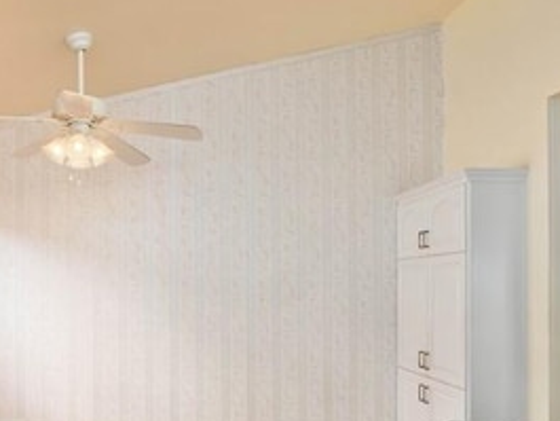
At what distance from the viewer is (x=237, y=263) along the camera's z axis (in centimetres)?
431

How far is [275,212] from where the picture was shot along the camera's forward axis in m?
4.38

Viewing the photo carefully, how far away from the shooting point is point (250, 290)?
4301 mm

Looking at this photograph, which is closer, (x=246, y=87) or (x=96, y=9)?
(x=96, y=9)

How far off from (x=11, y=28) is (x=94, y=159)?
29.5 inches

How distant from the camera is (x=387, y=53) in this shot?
14.9 feet

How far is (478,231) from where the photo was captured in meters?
3.30

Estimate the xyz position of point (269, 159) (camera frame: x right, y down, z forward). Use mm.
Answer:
(-95, -336, 4407)

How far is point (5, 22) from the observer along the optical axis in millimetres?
2785

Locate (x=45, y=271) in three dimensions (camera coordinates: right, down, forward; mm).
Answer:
(-1602, 416, 4119)

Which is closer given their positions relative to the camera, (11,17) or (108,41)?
(11,17)

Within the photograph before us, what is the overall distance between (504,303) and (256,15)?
6.47ft

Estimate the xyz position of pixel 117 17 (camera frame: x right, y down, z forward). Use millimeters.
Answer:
(-806, -935, 3099)

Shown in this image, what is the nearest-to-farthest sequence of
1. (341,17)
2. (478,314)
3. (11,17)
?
(11,17) < (478,314) < (341,17)

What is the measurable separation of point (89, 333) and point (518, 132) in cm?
282

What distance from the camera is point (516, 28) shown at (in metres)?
3.48

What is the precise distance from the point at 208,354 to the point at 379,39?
2.40 metres

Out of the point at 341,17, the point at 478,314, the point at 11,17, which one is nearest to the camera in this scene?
the point at 11,17

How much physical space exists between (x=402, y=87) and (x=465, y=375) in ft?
6.79

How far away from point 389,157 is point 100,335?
7.54ft

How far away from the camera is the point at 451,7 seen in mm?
4196

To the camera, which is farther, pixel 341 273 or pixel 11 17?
pixel 341 273

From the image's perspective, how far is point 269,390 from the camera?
426cm
